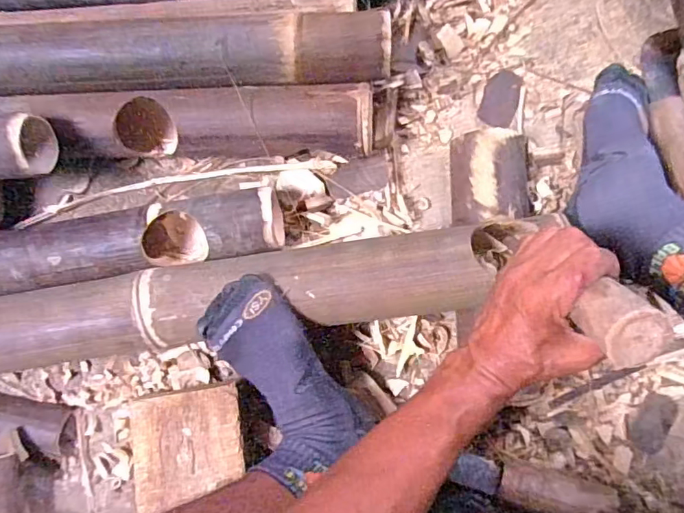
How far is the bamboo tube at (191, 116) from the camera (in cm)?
54.9
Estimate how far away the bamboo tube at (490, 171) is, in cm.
55.6
